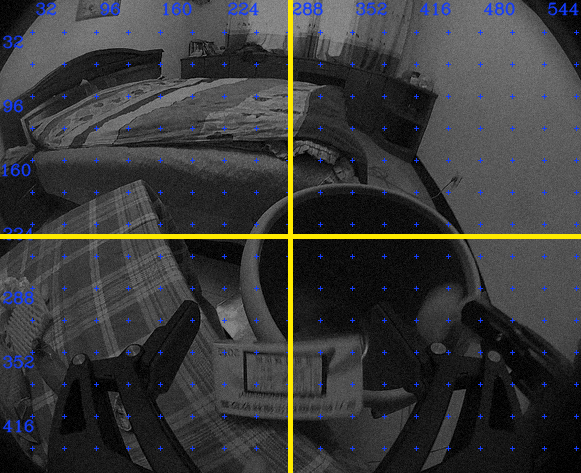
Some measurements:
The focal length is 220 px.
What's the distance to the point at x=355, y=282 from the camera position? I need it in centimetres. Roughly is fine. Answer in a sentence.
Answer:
Seen from the camera, the point at x=355, y=282 lies at a depth of 37 cm.
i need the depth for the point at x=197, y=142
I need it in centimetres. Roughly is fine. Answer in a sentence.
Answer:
The camera is separated from the point at x=197, y=142 by 59 cm.
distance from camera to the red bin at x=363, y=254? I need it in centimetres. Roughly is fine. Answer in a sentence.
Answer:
From the lens, the red bin at x=363, y=254 is about 33 cm away.
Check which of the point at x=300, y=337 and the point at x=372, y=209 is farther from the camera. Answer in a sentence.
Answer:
For the point at x=300, y=337 versus the point at x=372, y=209, the deeper object is the point at x=300, y=337.
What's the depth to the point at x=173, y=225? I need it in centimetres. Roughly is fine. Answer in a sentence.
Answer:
The range from the camera to the point at x=173, y=225 is 45 cm.
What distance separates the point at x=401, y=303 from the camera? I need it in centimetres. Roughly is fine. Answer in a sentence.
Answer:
The point at x=401, y=303 is at a depth of 30 cm.
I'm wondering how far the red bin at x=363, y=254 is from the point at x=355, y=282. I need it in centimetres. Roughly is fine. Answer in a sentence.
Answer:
From the point at x=355, y=282 to the red bin at x=363, y=254 it is 6 cm.
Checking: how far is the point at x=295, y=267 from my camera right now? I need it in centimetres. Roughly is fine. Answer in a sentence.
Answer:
The camera sees the point at x=295, y=267 at a depth of 30 cm.
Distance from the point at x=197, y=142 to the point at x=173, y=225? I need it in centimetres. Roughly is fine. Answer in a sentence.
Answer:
The vector from the point at x=173, y=225 to the point at x=197, y=142 has a length of 29 cm.
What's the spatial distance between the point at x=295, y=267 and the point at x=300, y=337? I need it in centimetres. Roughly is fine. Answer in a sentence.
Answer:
Taking depth into account, the point at x=295, y=267 and the point at x=300, y=337 are 13 cm apart.
